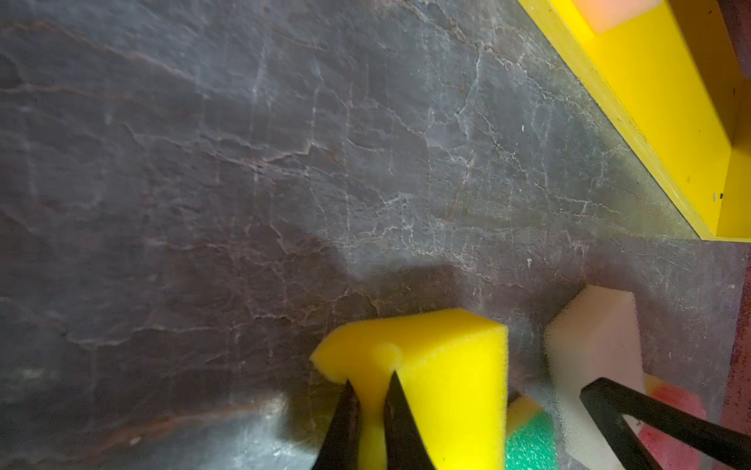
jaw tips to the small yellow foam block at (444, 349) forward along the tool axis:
0.8 centimeters
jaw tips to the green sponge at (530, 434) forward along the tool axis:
2.9 centimeters
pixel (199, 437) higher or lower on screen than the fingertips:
Lower
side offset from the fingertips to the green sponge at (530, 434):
Right 9.6 centimeters
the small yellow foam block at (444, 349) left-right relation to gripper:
Right
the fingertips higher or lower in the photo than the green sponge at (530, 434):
Higher
